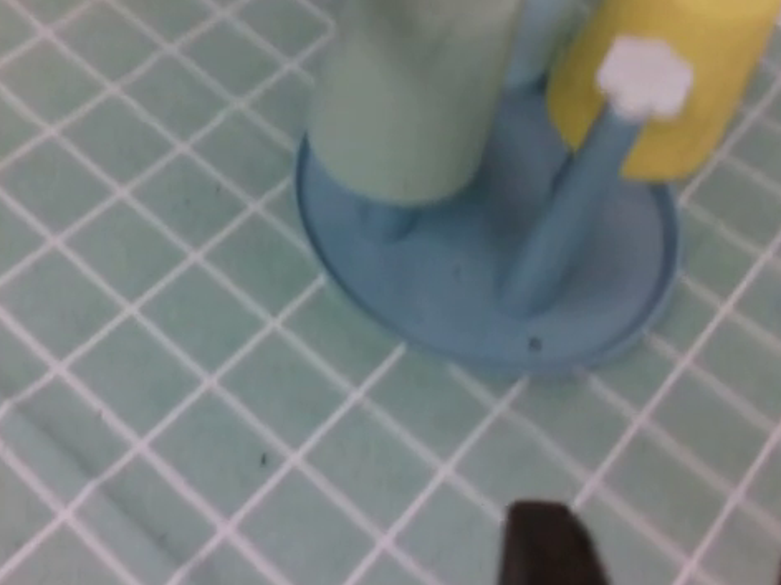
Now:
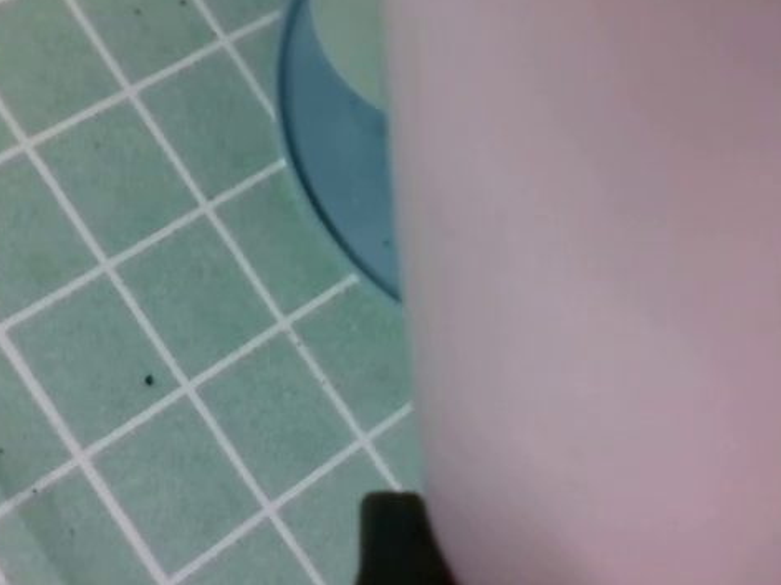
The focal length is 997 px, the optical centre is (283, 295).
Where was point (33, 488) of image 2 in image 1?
[196, 558]
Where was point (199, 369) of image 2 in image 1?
[300, 442]
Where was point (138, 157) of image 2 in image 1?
[213, 299]
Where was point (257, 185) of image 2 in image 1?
[308, 299]
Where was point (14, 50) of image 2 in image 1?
[106, 247]
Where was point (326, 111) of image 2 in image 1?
[345, 234]
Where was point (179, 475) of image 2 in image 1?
[306, 526]
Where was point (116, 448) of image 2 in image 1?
[252, 516]
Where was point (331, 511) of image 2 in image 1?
[436, 531]
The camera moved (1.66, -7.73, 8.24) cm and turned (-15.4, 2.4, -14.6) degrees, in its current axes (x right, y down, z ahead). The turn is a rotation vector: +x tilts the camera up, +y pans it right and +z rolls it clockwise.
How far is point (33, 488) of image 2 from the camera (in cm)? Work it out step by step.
Match in image 1: (196, 558)
Lens distortion: small
Without the rotation = (196, 558) rotated by (15.4, -2.4, 14.6) degrees = (129, 253)
Shift in y = 253 − 488 = -235 px
Pixels from centre = 253 − 295 = -42 px
Depth = (focal length × move down − pixels from centre × move ahead) / shift = (997 × (-7.73) − (-42) × 8.24) / (-235) = (-7706.81 − (-346.08)) / (-235) = -7360.73 / (-235) = 31.3 cm
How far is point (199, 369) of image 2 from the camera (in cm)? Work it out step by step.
Match in image 1: (300, 442)
Lens distortion: small
Without the rotation = (300, 442) rotated by (15.4, -2.4, 14.6) degrees = (255, 169)
Shift in y = 169 − 369 = -200 px
Pixels from centre = 169 − 295 = -126 px
Depth = (focal length × move down − pixels from centre × move ahead) / shift = (997 × (-7.73) − (-126) × 8.24) / (-200) = (-7706.81 − (-1038.24)) / (-200) = -6668.57 / (-200) = 33.3 cm
